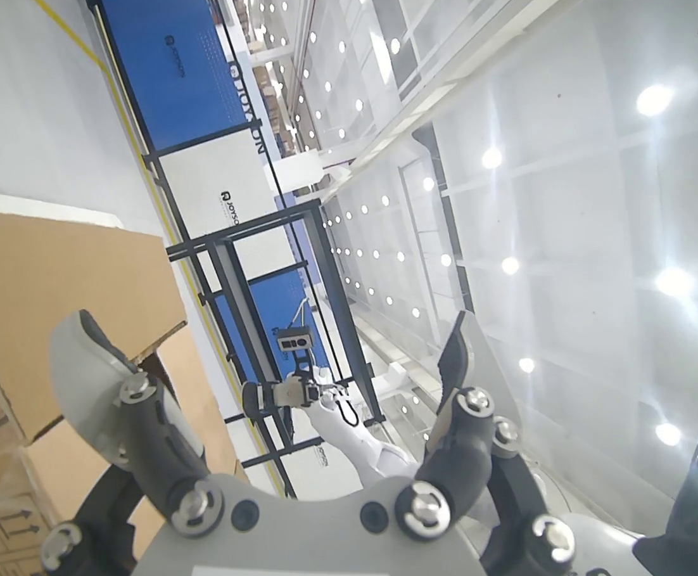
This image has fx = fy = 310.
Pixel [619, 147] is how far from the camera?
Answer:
2.96m
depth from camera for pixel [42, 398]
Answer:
0.14m
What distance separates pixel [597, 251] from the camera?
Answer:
3.48m
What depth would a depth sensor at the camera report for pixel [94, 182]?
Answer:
1.67m
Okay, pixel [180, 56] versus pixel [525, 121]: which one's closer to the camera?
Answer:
pixel [180, 56]
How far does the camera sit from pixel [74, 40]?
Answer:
1.90m
